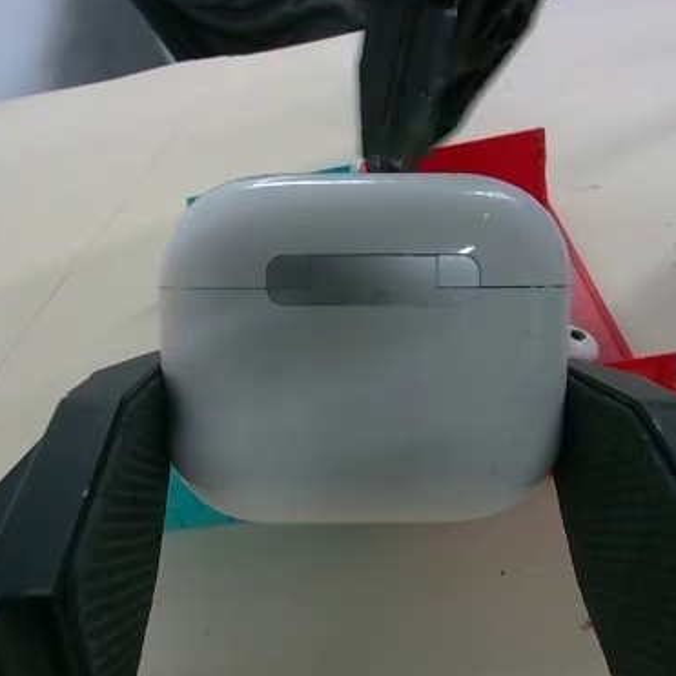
The white case at column 367, row 325 width? Roughly is fine.
Answer:
~51 mm
